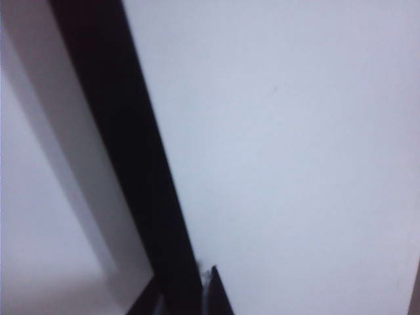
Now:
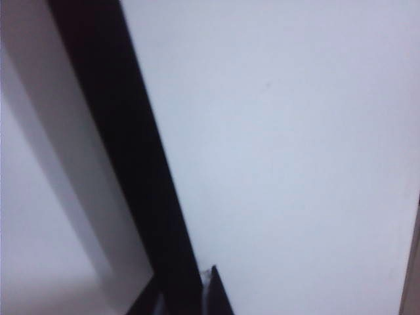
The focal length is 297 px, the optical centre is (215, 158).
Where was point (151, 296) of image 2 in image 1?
on the gripper
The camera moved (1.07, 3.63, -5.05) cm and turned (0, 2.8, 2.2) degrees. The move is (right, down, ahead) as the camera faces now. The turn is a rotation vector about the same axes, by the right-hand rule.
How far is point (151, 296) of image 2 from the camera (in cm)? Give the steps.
Match in image 1: it moves with the camera, so can't triangulate
Depth ≈ 8.2 cm
